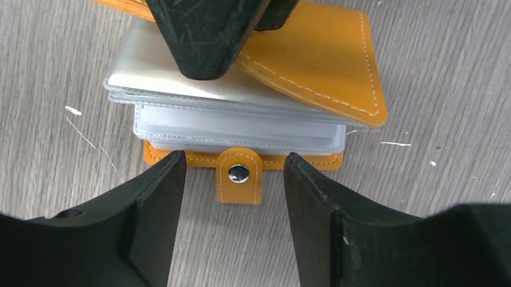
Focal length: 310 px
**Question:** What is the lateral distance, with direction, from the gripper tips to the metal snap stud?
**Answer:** 0.003 metres to the right

